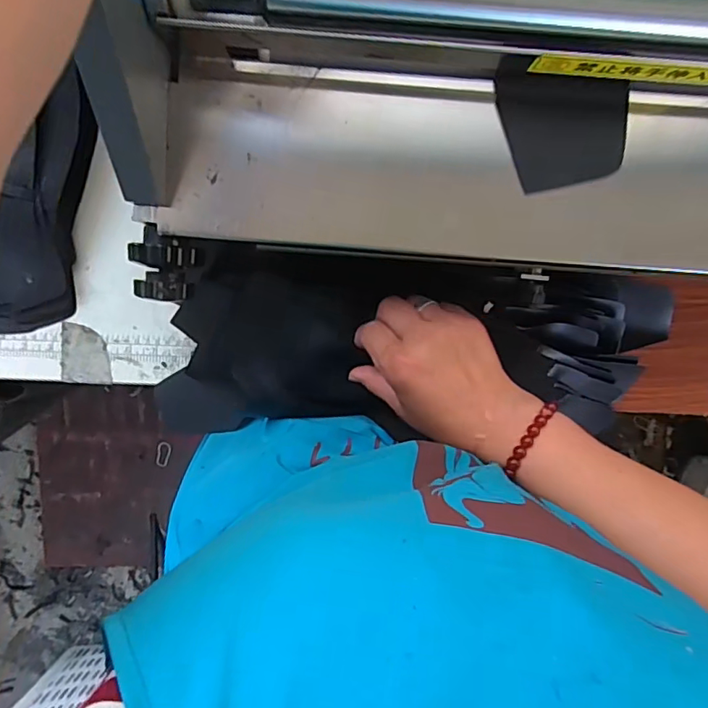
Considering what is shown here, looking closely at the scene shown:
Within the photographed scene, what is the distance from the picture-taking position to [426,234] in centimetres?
64.9

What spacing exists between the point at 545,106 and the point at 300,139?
0.348 m

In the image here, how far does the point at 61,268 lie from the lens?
0.493 m

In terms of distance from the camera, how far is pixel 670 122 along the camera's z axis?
479 millimetres

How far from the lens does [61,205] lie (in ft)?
1.551

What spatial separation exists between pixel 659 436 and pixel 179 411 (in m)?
1.151

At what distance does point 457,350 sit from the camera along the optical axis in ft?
1.150

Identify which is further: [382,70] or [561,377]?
[561,377]

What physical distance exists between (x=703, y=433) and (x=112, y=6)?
1388mm

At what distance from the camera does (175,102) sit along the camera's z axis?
306 millimetres

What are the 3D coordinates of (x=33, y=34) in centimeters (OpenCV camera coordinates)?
(-8.5, -8.5, 14.1)

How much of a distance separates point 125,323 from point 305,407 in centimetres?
21.7

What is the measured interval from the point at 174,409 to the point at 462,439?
30.8cm

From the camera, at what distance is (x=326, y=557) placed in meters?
0.183

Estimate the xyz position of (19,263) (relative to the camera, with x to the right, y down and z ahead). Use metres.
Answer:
(-0.304, -0.082, 0.482)

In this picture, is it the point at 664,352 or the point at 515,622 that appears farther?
the point at 664,352

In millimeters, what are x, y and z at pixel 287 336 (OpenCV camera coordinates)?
(-54, -14, 426)

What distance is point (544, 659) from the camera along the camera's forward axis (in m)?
0.148

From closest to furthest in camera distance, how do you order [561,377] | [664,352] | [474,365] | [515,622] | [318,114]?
[515,622] < [474,365] < [561,377] < [664,352] < [318,114]

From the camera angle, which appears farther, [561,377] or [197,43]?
[561,377]

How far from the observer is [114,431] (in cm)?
126.4

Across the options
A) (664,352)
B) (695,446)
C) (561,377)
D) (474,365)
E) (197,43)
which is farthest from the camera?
(695,446)

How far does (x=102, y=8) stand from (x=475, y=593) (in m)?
0.273
